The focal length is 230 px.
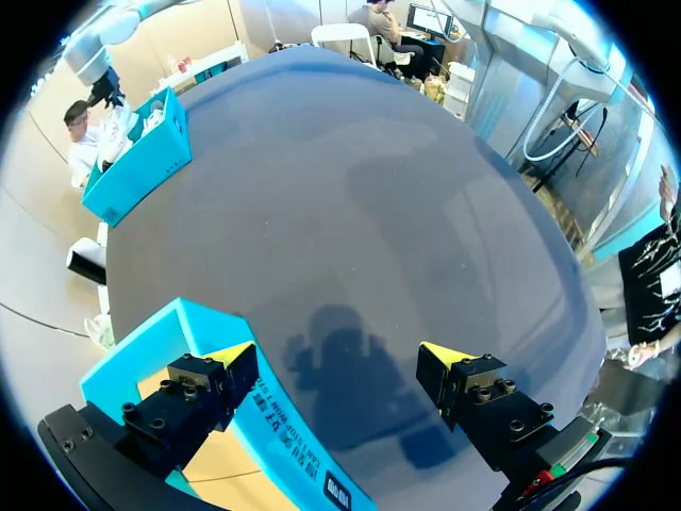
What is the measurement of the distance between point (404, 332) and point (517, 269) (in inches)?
9.57

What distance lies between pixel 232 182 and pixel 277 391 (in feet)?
1.203

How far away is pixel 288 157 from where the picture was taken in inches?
15.63

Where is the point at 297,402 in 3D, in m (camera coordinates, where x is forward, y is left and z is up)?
(0.253, 0.055, -0.189)

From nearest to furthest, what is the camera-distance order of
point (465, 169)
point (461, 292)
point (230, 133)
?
point (461, 292) < point (465, 169) < point (230, 133)

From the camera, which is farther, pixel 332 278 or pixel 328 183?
pixel 328 183

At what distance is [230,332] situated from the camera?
0.226 m

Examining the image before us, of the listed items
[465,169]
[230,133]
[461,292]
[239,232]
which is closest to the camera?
[461,292]

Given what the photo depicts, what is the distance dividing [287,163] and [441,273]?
1.083 feet

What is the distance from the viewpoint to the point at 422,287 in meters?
0.303

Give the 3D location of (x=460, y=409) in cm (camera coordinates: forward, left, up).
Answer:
(6.1, -4.5, -5.5)

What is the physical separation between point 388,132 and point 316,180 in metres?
0.203

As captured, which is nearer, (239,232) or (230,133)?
(239,232)

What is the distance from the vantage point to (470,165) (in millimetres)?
386

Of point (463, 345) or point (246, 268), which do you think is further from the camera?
point (246, 268)

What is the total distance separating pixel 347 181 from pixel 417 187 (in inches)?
4.87

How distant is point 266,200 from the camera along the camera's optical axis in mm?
362

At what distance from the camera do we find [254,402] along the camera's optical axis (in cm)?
17.4

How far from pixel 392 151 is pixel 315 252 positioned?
254 mm

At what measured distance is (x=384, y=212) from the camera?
1.137 ft

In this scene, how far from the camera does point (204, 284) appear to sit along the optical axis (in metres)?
0.313

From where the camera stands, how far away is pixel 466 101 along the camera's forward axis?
4.514ft

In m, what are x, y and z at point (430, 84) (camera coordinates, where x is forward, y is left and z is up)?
(1.509, -0.866, 1.661)
